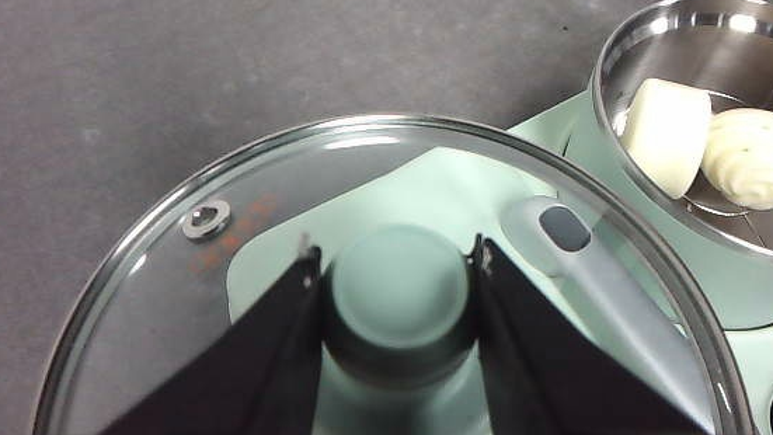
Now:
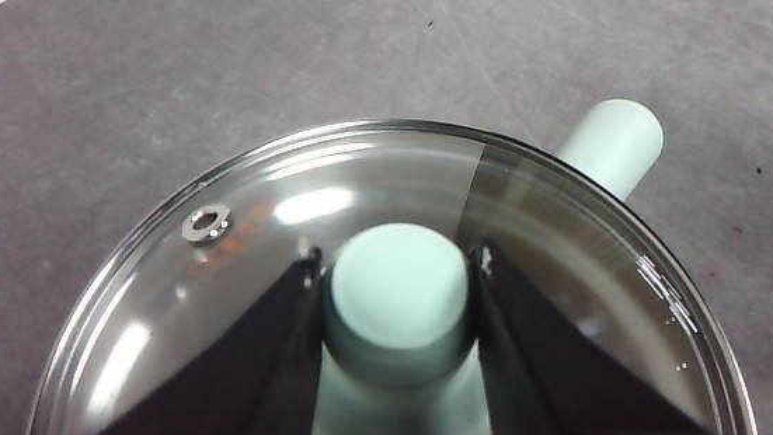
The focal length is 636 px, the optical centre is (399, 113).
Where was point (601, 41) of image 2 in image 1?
out of view
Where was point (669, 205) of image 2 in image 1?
out of view
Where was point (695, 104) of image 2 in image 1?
out of view
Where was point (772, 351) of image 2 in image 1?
out of view
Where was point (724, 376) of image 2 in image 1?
moved
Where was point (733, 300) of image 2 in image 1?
out of view
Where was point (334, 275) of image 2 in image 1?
moved
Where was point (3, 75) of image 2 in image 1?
out of view
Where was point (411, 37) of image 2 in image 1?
out of view
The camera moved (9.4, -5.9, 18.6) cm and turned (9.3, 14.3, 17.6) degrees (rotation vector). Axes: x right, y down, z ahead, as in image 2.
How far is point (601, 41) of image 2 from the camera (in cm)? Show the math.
In image 1: out of view, so can't triangulate
Estimated depth: about 47.4 cm
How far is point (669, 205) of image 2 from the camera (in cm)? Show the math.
In image 1: out of view, so can't triangulate
Estimated depth: about 36.8 cm
